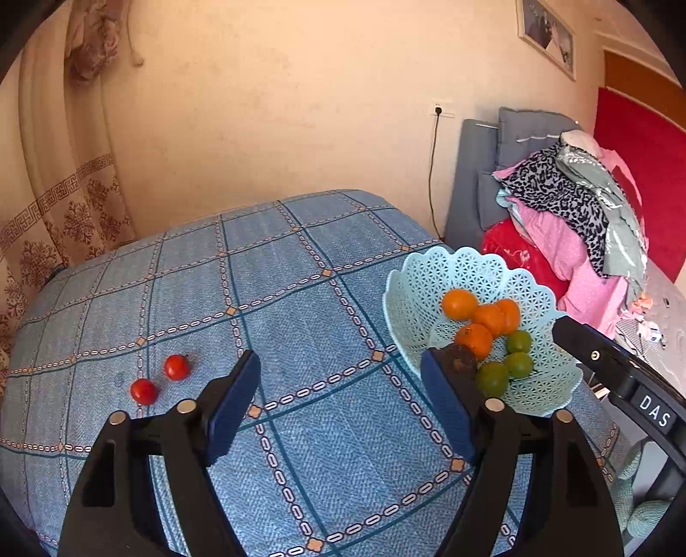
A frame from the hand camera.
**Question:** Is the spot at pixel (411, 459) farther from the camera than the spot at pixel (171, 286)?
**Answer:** No.

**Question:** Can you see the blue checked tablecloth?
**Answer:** Yes.

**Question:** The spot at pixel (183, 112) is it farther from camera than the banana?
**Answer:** No banana in view.

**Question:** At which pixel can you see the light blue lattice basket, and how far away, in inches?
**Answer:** (433, 274), 11.3 inches

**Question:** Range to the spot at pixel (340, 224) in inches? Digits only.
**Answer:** 16.4

